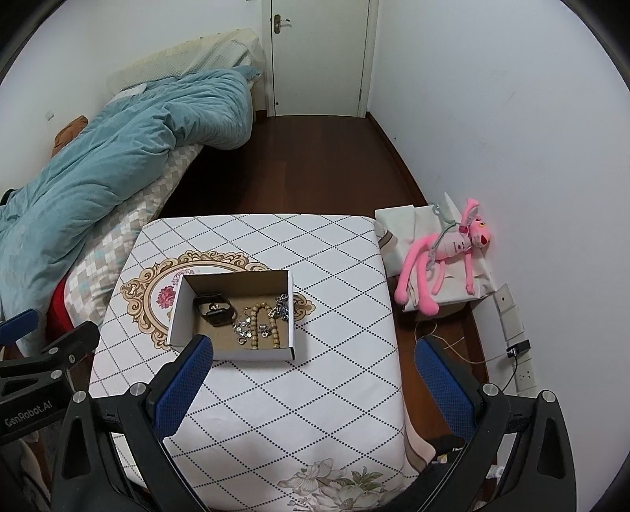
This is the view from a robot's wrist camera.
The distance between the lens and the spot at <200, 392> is 30.8 cm.
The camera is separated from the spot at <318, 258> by 45.9 cm.
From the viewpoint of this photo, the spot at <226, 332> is 36.7 cm away.
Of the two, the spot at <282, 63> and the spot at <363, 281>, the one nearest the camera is the spot at <363, 281>.
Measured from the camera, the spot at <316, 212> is 118.2 cm away.
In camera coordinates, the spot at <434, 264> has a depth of 76.8 cm.
